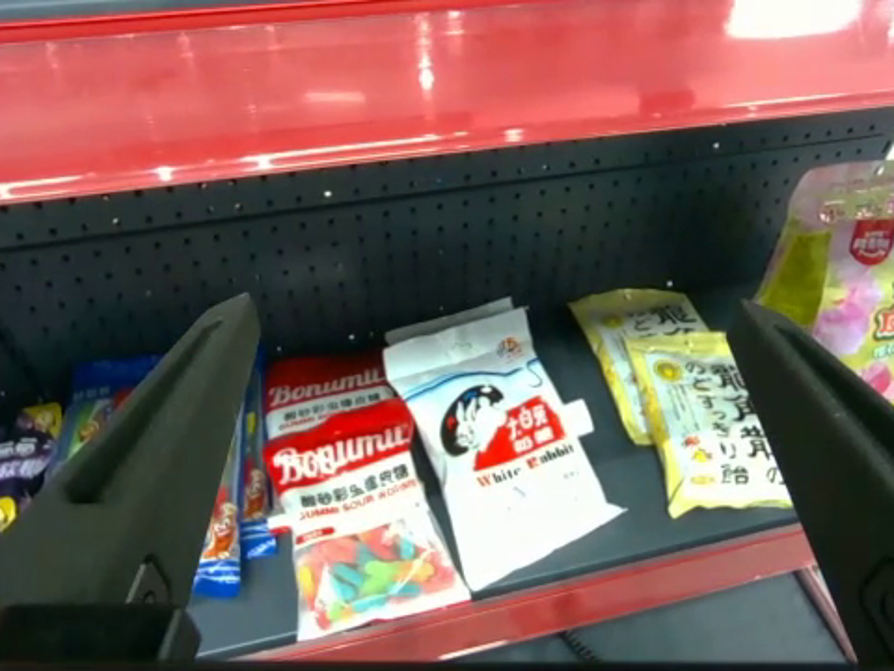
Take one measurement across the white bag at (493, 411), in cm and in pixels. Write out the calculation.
True span ≈ 21.4 cm
Opposite edges: (460, 324), (549, 553)
Span in pixels = √((549 - 460)² + (553 - 324)²) = 246 px
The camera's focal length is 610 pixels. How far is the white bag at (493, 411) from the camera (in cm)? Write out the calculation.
Depth = focal length × true span / span in pixels = 610 × 21.4 / 246 = 53.1 cm
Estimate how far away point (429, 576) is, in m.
0.47
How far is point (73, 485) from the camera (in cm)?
8.2
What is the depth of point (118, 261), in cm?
53.5
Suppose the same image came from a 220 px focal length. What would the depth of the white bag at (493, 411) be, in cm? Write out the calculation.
Depth = focal length × true span / span in pixels = 220 × 21.4 / 246 = 19.1 cm
